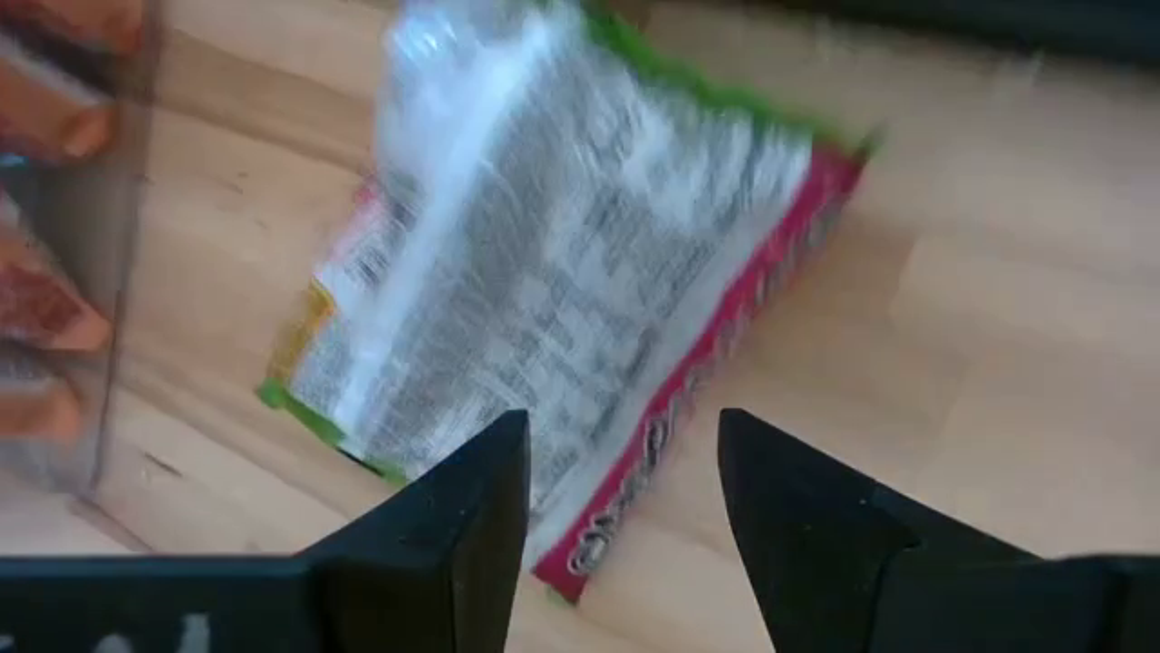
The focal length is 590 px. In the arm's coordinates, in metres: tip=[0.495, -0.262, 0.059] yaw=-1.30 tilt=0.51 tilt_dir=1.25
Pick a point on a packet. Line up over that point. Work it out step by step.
Packet: at (589, 214)
Where the gripper would land: (673, 401)
Gap right in the image ≈ -0.013 m
Gap up in the image ≈ 0.041 m
Image right, in the arm's axes = (cos(yaw), sin(yaw)) = (cos(-1.30), sin(-1.30)) = (0.267, -0.964)
Image up, in the arm's axes = (-sin(yaw), cos(yaw)) = (0.964, 0.267)
Move = gap right · image right + gap up · image up = -0.013 · (0.267, -0.964) + 0.041 · (0.964, 0.267) = (0.036, 0.023) m
New position = tip + move = (0.495, -0.262) + (0.036, 0.023) = (0.531, -0.239) m
Length of the move = √(0.036² + 0.023²) = 0.043 m
Lined up before the move (within 0.02 m)? 0.043 ≥ 0.02, so no
